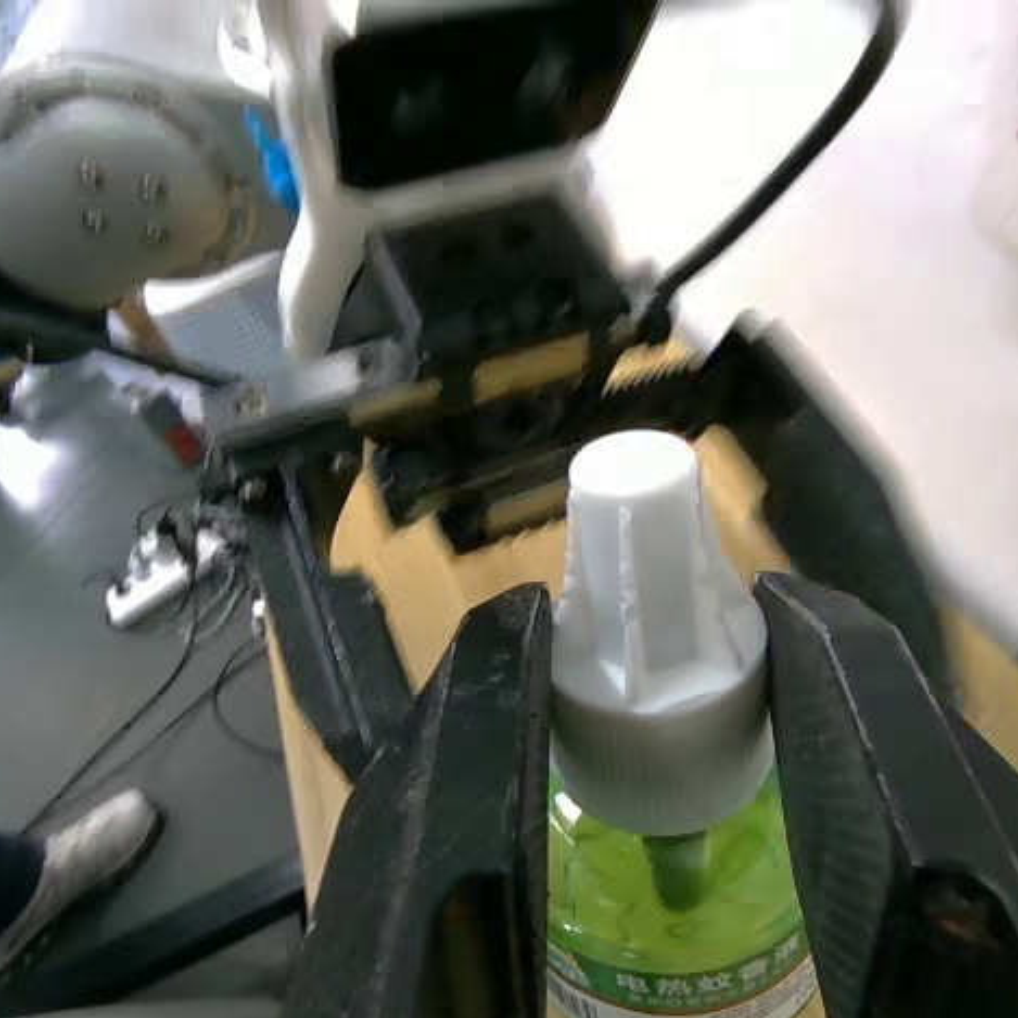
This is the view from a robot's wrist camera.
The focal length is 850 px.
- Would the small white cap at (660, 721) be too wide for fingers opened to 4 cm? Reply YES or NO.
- NO
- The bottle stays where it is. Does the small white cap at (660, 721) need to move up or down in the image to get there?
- Down
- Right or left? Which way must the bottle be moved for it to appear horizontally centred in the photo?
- Left
